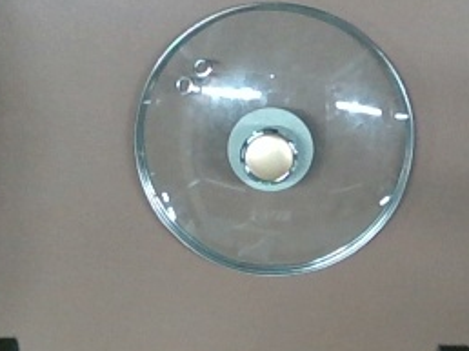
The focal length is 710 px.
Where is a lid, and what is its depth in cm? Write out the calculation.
Location: (273, 135)
Edges: (135, 139), (413, 139)
Size in pixels = 413 − 135 = 278 px
Actual size ≈ 24.2 cm
Distance from the camera = focal length × actual size / size in pixels = 710 × 24.2 / 278 = 61.8 cm
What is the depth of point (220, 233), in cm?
62.9
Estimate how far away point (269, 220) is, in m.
0.626
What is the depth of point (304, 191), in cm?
62.1
